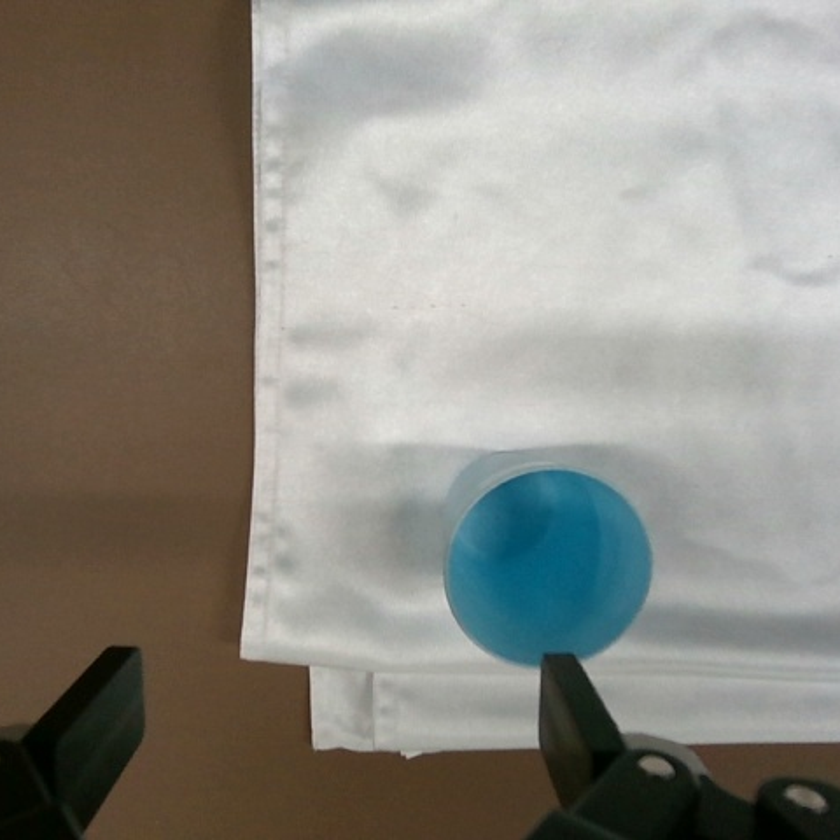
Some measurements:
Q1. Reading the camera's view from left to right, is the gripper reached before the blue cup?
A) yes
B) no
A1. A) yes

Q2. If this photo were flipped horizontally, would the blue cup appear on the left or right side of the gripper?
A) left
B) right
A2. A) left

